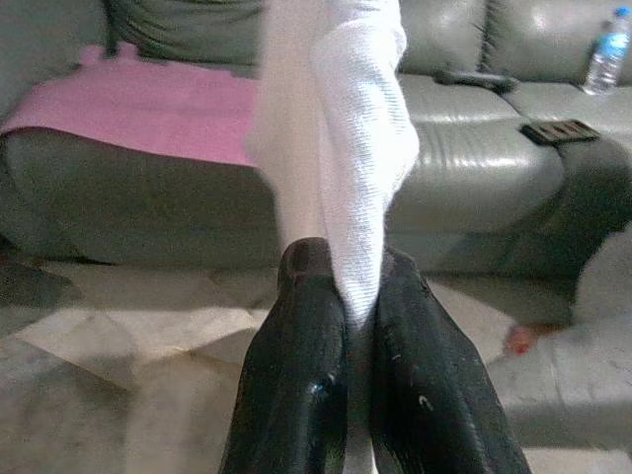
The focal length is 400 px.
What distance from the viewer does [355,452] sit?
0.07 meters

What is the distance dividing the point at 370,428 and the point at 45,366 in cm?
103.8

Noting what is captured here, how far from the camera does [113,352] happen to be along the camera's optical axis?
2.970ft

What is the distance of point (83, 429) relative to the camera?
2.664 feet

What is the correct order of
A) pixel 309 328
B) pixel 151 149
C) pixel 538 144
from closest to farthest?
pixel 309 328 → pixel 151 149 → pixel 538 144

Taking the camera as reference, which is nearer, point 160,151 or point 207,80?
point 160,151

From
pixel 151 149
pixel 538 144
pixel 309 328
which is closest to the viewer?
pixel 309 328

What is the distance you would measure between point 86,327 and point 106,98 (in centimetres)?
52.6

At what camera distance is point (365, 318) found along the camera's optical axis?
2.71 inches

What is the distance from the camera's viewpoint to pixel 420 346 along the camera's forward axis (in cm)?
6.0

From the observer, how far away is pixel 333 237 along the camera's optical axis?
0.229ft

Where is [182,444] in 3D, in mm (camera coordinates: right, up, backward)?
(-274, -419, -804)

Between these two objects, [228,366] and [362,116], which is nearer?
[362,116]

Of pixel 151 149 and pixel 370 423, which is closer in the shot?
pixel 370 423

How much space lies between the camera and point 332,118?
2.81 inches

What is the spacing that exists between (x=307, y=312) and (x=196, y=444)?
2.889ft

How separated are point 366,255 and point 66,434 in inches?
38.76

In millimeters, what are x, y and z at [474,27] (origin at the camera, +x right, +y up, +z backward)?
(431, 581, -1083)

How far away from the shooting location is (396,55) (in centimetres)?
7.8

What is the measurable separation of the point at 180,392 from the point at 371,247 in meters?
0.91

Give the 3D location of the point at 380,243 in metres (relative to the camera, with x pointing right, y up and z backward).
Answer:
(0.011, -0.001, -0.070)

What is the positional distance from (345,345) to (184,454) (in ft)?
2.90

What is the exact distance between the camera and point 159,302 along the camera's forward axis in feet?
3.28
